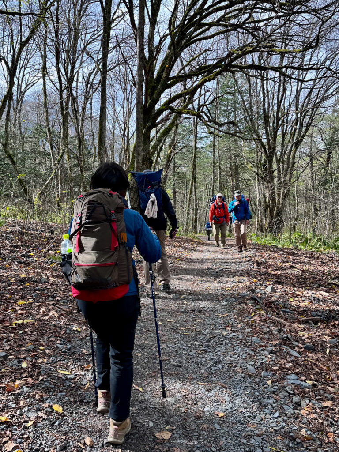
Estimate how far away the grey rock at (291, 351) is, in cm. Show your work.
Edges: (281, 346), (300, 357)
Actual span ~ 27.7 cm
Span in the image = sqrt((300 - 281)**2 + (357 - 346)**2) = 22 px
Focal length ~ 280 px
Distance from the camera = focal length * actual span / span in the image = 280 * 27.7 / 22 = 352.5 cm
